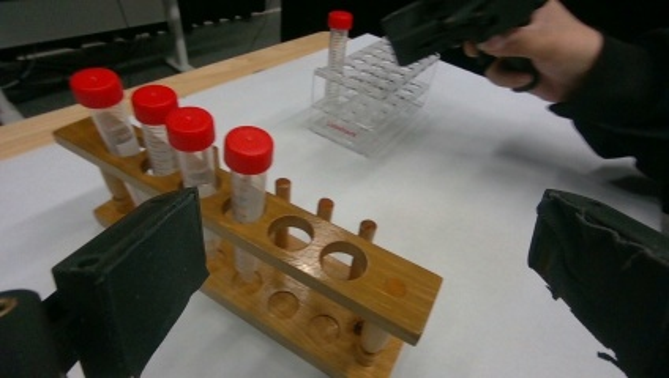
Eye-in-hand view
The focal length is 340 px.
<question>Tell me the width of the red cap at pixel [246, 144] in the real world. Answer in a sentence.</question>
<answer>To fit around the red cap at pixel [246, 144], the fingers should spread 2.0 cm.</answer>
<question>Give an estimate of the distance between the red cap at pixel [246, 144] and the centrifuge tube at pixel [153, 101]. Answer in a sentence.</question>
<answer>Taking depth into account, the red cap at pixel [246, 144] and the centrifuge tube at pixel [153, 101] are 5.6 cm apart.</answer>
